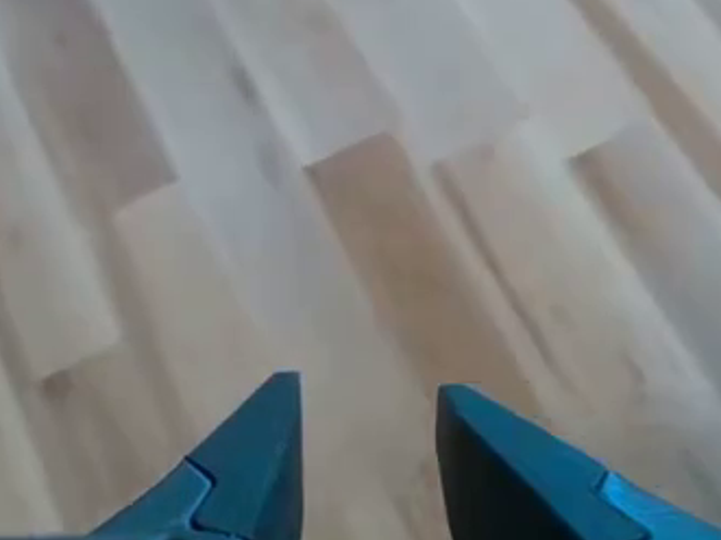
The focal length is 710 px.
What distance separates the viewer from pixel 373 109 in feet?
0.93

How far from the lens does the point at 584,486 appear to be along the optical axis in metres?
0.07

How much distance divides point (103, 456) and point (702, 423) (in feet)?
0.68

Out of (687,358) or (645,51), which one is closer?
(687,358)

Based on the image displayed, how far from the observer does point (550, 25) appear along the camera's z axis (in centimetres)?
29.8

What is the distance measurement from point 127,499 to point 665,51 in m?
0.27

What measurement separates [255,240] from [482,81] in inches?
4.40

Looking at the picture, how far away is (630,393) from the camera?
0.25 meters

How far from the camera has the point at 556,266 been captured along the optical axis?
0.27 m

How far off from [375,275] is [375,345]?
0.03 m

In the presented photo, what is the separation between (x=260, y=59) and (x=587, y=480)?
9.85 inches

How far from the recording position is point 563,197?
0.899 ft

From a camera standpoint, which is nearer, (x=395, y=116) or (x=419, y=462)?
(x=419, y=462)

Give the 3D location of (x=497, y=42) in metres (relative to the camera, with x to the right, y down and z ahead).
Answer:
(0.056, -0.093, 0.295)

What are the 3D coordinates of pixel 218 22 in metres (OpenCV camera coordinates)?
(-0.060, -0.104, 0.296)

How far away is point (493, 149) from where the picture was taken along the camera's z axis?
280mm

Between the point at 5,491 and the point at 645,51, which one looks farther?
the point at 645,51

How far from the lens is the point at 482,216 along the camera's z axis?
0.27m

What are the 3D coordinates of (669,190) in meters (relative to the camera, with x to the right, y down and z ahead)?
(0.117, -0.030, 0.275)

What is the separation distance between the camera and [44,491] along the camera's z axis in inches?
9.30

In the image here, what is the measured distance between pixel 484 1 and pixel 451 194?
9.0 cm
